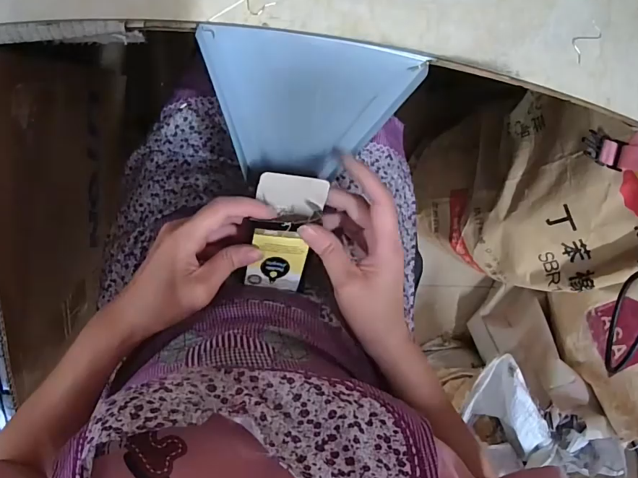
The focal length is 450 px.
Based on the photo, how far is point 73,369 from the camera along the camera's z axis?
0.973 ft

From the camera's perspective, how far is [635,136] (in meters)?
0.45

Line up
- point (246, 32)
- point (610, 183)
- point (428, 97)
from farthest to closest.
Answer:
point (428, 97) → point (610, 183) → point (246, 32)

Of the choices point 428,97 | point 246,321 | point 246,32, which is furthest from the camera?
point 428,97

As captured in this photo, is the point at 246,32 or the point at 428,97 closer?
the point at 246,32

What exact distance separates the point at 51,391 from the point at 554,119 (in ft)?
2.23

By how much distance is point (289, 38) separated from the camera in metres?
0.25

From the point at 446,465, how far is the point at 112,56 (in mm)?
963

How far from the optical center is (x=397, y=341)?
34.1cm

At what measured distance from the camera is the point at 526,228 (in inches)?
24.59

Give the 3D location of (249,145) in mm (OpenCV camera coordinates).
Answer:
(-52, -71, 330)

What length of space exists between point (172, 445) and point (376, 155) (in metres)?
0.39

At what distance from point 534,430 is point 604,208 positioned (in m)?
0.49

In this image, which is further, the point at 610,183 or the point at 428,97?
the point at 428,97

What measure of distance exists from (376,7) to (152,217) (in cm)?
29.4

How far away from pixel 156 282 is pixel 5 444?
20.5 cm

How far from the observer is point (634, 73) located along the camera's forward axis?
279mm

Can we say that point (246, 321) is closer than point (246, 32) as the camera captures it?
No

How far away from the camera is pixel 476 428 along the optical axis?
2.904 feet

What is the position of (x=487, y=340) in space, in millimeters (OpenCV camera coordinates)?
(405, 241, 988)

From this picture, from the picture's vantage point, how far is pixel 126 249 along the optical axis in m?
0.40

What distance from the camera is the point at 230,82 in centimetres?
28.1

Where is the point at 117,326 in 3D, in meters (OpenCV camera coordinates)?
(-0.150, 0.067, 0.304)
